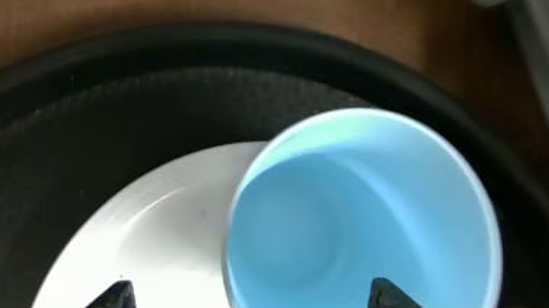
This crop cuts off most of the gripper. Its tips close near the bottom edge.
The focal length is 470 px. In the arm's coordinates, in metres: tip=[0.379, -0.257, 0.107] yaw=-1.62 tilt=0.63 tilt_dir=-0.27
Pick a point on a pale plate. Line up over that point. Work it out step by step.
Pale plate: pixel (147, 241)
Where the gripper would land: (212, 257)
Offset right in the image ~ -0.027 m
Offset up in the image ~ 0.007 m
Image right, in the arm's axes = (cos(yaw), sin(yaw)) = (cos(-1.62), sin(-1.62)) = (-0.049, -0.999)
Image up, in the arm's axes = (-sin(yaw), cos(yaw)) = (0.999, -0.049)
Move = offset right * image right + offset up * image up = -0.027 * (-0.049, -0.999) + 0.007 * (0.999, -0.049) = (0.008, 0.027) m
Target = tip + move = (0.379, -0.257) + (0.008, 0.027) = (0.387, -0.230) m
Length of the move = sqrt(0.008**2 + 0.027**2) = 0.028 m
Lined up before moving (within 0.02 m)? 0.028 >= 0.02, so no
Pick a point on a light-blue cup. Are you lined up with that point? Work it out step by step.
Light-blue cup: pixel (362, 205)
Where the gripper would land: (212, 257)
Offset right in the image ~ 0.060 m
Offset up in the image ~ 0.023 m
Image right, in the arm's axes = (cos(yaw), sin(yaw)) = (cos(-1.62), sin(-1.62)) = (-0.049, -0.999)
Image up, in the arm's axes = (-sin(yaw), cos(yaw)) = (0.999, -0.049)
Move = offset right * image right + offset up * image up = 0.060 * (-0.049, -0.999) + 0.023 * (0.999, -0.049) = (0.020, -0.061) m
Target = tip + move = (0.379, -0.257) + (0.020, -0.061) = (0.399, -0.318) m
Length of the move = sqrt(0.020**2 + (-0.061)**2) = 0.064 m
Lined up (within 0.02 m)? 0.064 >= 0.02, so no
